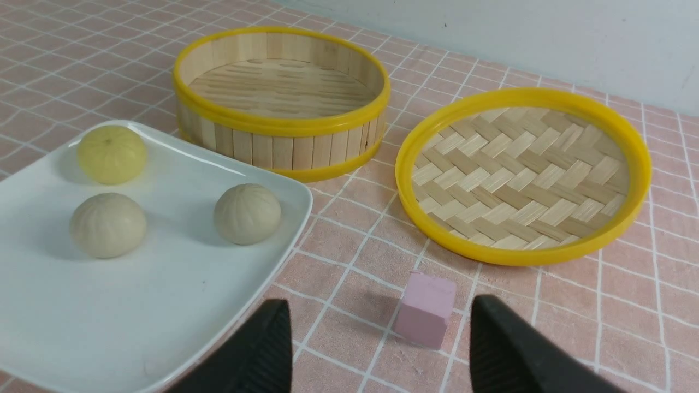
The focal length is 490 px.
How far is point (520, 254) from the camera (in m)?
0.403
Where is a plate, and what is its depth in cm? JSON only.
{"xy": [112, 321], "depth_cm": 33.3}
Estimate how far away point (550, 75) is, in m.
0.745
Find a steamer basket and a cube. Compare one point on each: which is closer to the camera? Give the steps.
Steamer basket: at (282, 89), depth ≈ 56.7 cm
Cube: at (430, 291), depth ≈ 34.3 cm
Compare the depths: 34.3 < 56.7
Closer: cube
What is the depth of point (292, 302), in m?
0.366
